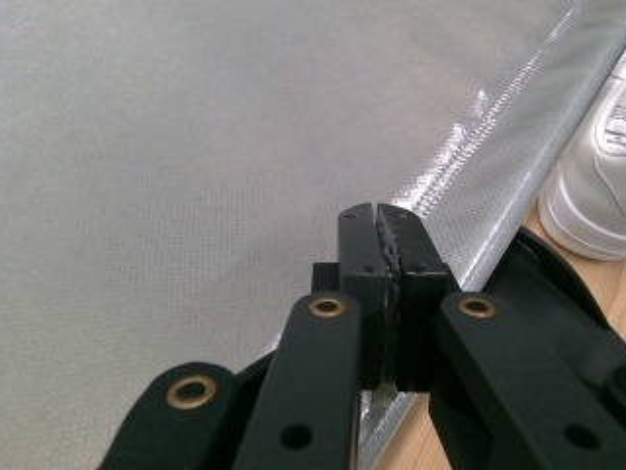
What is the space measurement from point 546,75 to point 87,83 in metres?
0.170

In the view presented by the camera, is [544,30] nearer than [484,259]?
No

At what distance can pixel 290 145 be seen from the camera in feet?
0.490

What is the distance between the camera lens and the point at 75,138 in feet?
0.482

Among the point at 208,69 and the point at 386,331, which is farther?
the point at 208,69

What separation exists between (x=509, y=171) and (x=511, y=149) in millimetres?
13

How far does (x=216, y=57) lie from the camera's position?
6.56 inches

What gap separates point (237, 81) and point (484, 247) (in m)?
0.113

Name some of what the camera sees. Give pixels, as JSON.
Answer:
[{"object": "grey mesh shelf", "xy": [161, 175]}]

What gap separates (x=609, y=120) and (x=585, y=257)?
0.372 ft

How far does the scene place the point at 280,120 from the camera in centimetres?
15.5

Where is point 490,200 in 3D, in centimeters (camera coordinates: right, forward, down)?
(4.7, 11.1, -0.9)

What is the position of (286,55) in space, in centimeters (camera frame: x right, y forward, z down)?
(-1.0, 16.7, -7.0)

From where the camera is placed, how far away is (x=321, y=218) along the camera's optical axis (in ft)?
0.438

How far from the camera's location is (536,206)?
36.1cm

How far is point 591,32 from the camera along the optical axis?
6.36 inches

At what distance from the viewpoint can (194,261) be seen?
12.4 cm
